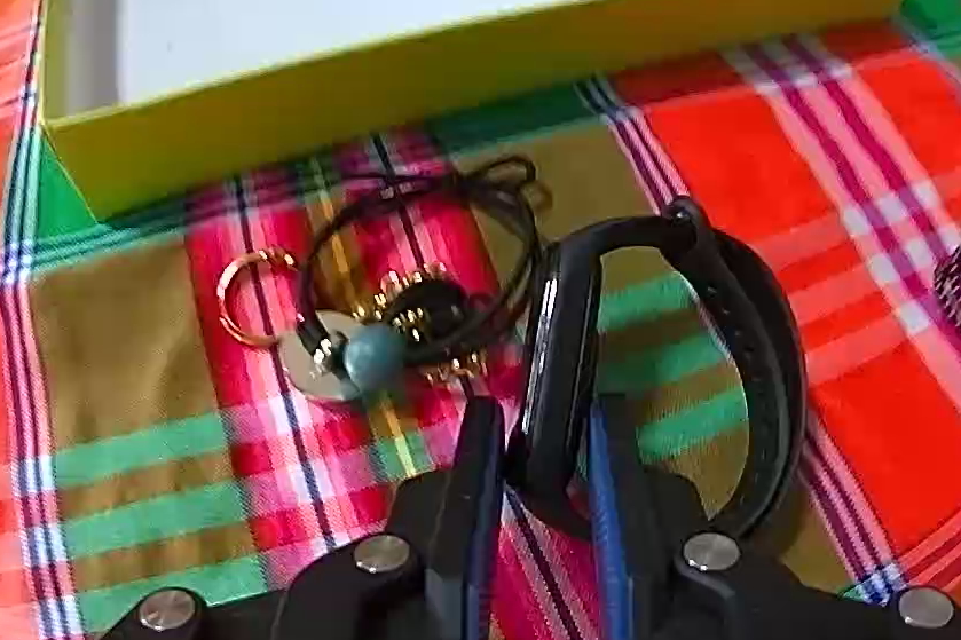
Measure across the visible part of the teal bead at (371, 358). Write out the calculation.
Physical size ≈ 1.4 cm
Endpoints: (349, 381), (398, 332)
Apparent size = sqrt((398 - 349)^2 + (381 - 332)^2) = 69 px
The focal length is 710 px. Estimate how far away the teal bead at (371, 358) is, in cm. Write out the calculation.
Distance = focal length * physical size / apparent size = 710 * 1.4 / 69 = 14.4 cm
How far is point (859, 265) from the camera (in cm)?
17.3
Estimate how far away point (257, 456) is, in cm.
12.8
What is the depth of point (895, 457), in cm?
14.2
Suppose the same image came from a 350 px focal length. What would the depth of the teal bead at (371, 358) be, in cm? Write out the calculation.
Distance = focal length * physical size / apparent size = 350 * 1.4 / 69 = 7.1 cm
